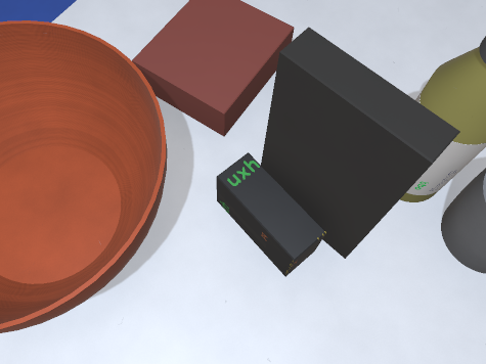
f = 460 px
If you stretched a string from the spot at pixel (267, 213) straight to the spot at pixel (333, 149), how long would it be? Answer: about 3.1 in
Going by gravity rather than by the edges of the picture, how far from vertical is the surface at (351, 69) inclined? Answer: about 90°
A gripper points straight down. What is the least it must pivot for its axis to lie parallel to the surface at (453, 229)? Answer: about 4°
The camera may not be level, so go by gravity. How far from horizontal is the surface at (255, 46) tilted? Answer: about 0°
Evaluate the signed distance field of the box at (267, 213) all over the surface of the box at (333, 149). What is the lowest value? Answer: about 0.2 in
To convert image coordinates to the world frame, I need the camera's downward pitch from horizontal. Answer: about 65°
